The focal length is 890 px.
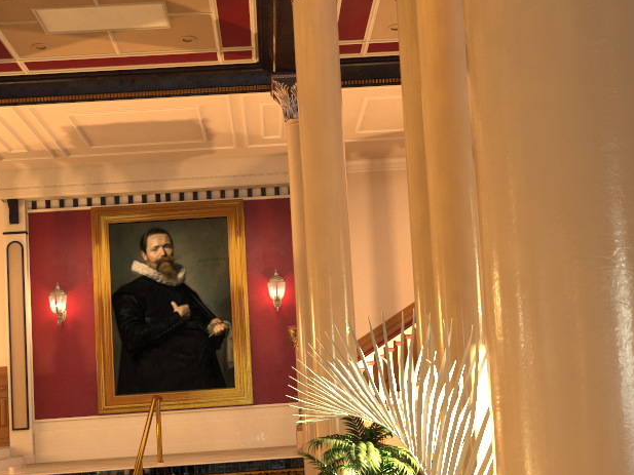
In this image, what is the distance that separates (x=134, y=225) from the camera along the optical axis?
49.3 feet

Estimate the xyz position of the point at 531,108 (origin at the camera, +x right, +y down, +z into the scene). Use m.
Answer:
(0.29, -0.17, 1.23)

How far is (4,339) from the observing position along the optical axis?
14812 millimetres

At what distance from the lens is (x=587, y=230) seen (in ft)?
3.82

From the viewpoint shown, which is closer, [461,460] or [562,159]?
[562,159]

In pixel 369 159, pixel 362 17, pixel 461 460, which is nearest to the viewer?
pixel 461 460

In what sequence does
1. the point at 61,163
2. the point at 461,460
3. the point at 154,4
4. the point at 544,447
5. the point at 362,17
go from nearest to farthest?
the point at 544,447 < the point at 461,460 < the point at 154,4 < the point at 362,17 < the point at 61,163

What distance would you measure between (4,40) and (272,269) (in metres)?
6.45

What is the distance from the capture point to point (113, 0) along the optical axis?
905 cm

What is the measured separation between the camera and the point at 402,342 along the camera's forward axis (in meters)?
1.68

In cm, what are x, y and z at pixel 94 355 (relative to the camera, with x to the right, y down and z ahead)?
(-364, 195, 1459)

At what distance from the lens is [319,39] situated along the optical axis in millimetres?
7162

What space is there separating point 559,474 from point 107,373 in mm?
13994

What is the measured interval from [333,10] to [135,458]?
28.3 ft

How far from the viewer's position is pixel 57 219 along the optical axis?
15003 millimetres

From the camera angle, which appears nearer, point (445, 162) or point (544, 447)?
point (544, 447)

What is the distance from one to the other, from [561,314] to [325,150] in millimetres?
5885

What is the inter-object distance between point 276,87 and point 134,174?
203 inches

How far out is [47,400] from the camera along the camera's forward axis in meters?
14.4

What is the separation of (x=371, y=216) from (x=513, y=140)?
1427 cm

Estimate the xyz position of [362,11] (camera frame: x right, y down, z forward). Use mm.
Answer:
(446, -2328, 9707)

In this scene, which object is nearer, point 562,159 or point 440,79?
point 562,159

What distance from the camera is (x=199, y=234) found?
15047 millimetres
